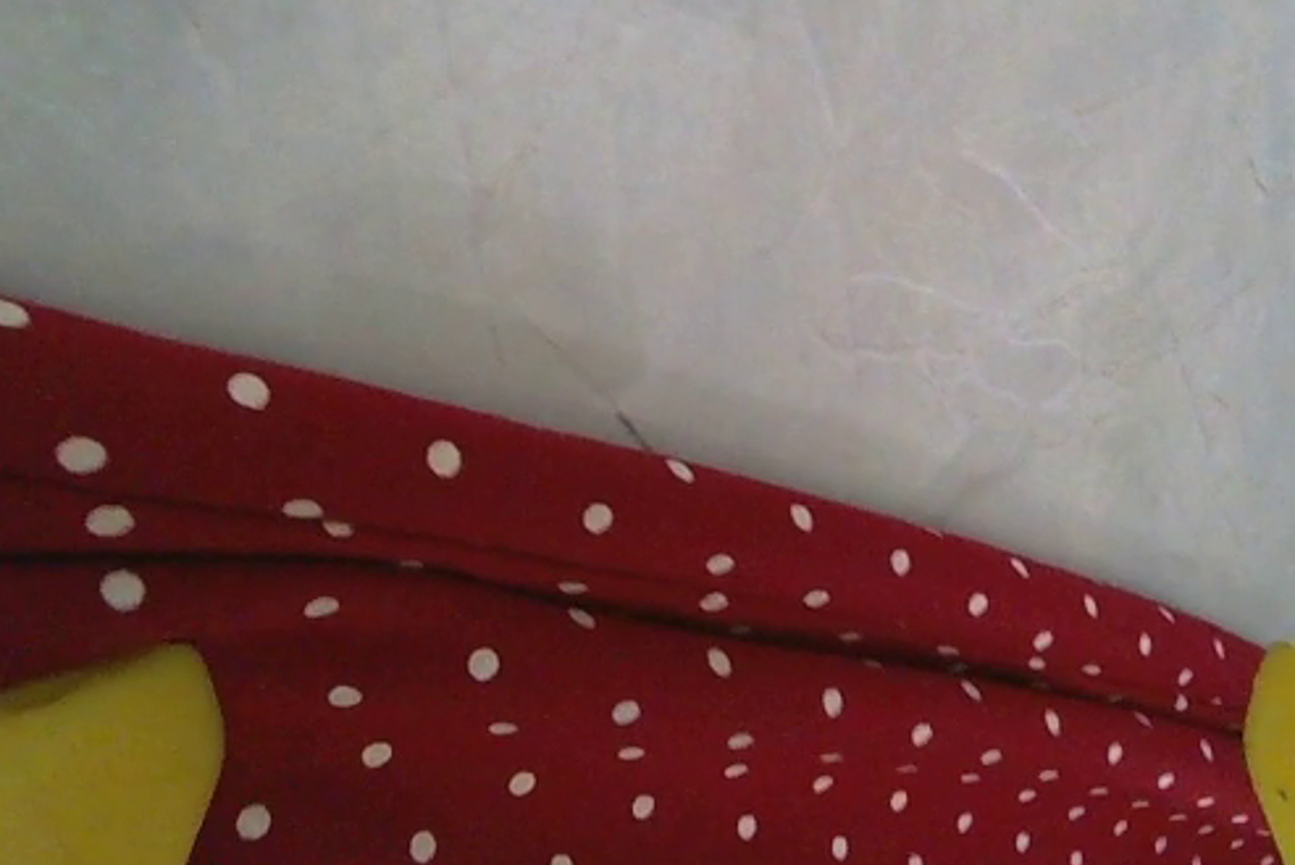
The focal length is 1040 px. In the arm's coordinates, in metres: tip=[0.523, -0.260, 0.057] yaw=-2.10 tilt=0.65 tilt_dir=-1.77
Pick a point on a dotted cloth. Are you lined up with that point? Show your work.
Dotted cloth: at (547, 684)
Spot straight below the gripper: (610, 597)
Offset right in the picture ≈ -0.007 m
Offset up in the picture ≈ -0.009 m
Picture right, in the arm's axes = (cos(yaw), sin(yaw)) = (cos(-2.10), sin(-2.10)) = (-0.505, -0.863)
Picture up, in the arm's axes = (-sin(yaw), cos(yaw)) = (0.863, -0.505)
Move = offset right * picture right + offset up * picture up = -0.007 * (-0.505, -0.863) + (-0.009) * (0.863, -0.505) = (-0.004, 0.011) m
Goal = tip + move = (0.523, -0.260) + (-0.004, 0.011) = (0.519, -0.249) m
Distance to move = sqrt((-0.004)^2 + 0.011^2) = 0.012 m
Lined up (within 0.02 m)? 0.012 < 0.02, so yes
